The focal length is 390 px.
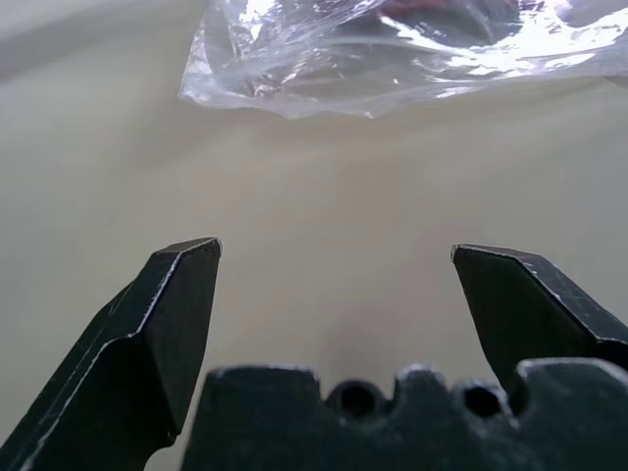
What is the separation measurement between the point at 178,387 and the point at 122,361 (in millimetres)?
13

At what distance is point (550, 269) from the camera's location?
0.073m

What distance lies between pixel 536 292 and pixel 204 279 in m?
0.067

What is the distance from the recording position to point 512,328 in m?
0.075

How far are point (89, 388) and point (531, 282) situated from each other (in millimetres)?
75

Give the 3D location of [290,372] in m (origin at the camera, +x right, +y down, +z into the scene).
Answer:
(-0.003, 0.021, 0.058)

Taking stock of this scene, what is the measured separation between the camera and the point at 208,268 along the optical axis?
0.090 meters

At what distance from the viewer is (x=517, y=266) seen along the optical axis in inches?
2.92

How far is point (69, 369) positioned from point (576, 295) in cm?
8.2

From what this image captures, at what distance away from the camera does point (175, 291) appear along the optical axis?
0.230 ft

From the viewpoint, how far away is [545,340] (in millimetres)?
67

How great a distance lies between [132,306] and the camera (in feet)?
0.206

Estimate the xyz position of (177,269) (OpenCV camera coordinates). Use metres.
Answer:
(-0.025, 0.006, 0.073)

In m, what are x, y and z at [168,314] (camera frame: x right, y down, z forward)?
(-0.024, 0.014, 0.067)

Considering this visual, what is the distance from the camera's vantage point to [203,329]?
0.277ft

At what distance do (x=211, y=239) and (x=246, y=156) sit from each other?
3.85 inches

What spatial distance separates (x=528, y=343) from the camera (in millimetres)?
70
